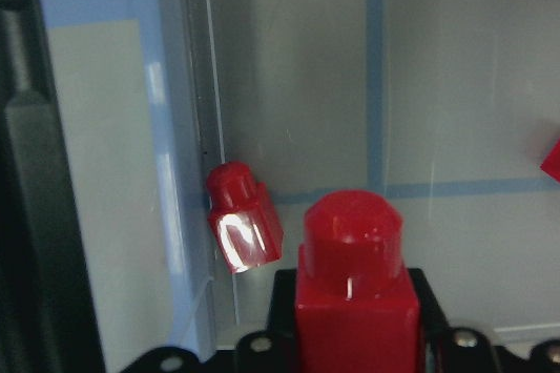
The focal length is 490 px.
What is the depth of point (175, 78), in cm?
26.7
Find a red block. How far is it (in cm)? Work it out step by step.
Location: (357, 305)
Endpoints: (297, 282), (411, 282)
Span in the image = 411 - 297 = 114 px
Physical span ~ 3.1 cm
Depth = focal length * physical span / span in the image = 490 * 3.1 / 114 = 13.3 cm
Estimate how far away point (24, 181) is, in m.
0.123
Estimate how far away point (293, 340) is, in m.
0.120
